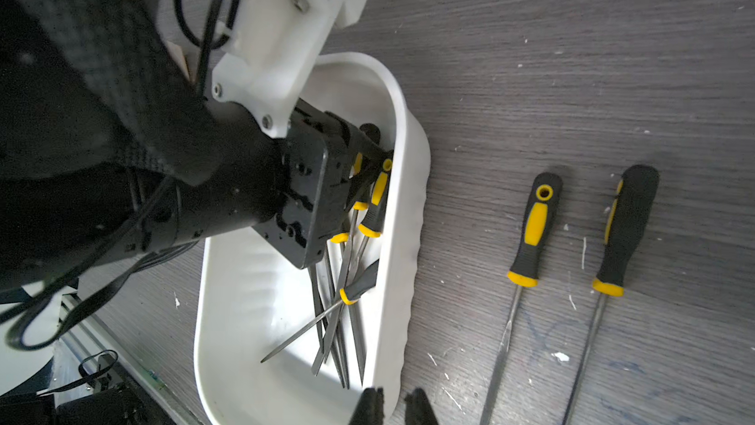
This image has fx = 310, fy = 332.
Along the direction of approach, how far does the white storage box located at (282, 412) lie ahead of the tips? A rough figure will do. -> approx. 9 cm
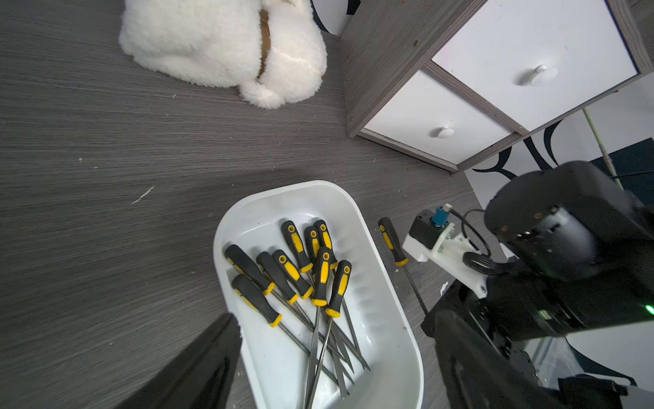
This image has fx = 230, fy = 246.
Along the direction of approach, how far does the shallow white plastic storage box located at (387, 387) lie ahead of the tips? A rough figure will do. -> approx. 7 cm
